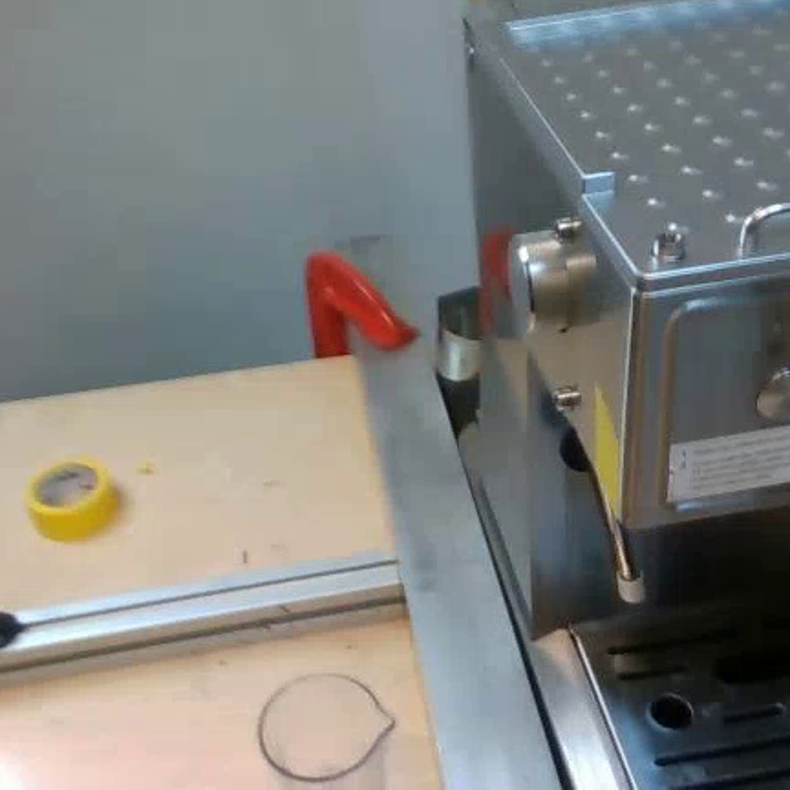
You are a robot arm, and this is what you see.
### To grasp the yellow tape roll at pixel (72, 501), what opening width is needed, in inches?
Close to 2.2in.

